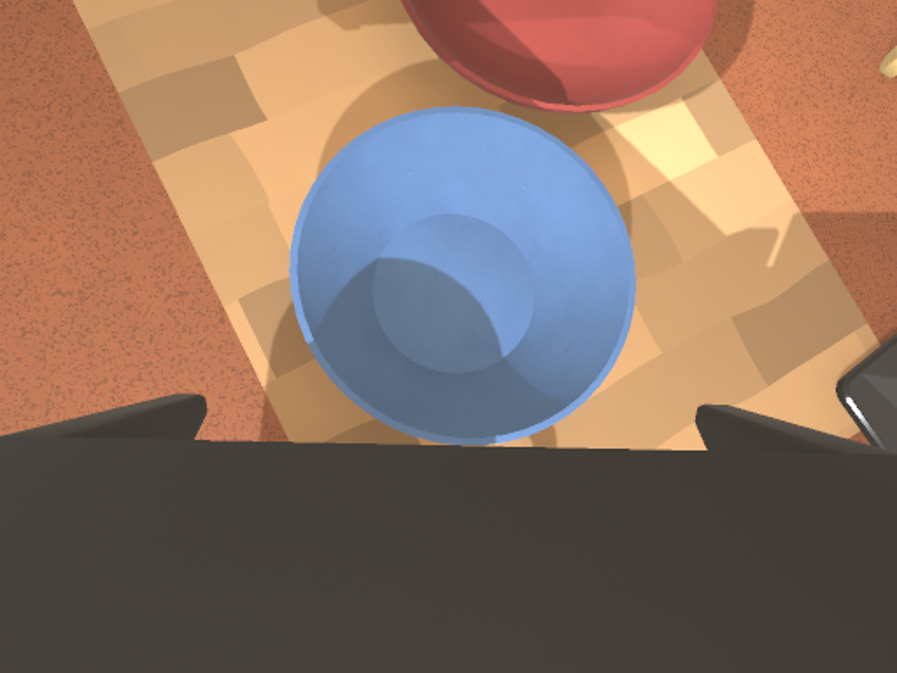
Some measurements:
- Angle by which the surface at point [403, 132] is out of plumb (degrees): 32
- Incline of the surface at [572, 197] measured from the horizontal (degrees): 55
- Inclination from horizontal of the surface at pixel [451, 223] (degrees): 1
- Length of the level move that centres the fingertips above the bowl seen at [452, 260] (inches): 3.0
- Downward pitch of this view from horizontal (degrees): 77
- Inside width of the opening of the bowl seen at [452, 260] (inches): 6.1
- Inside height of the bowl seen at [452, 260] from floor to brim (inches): 1.7
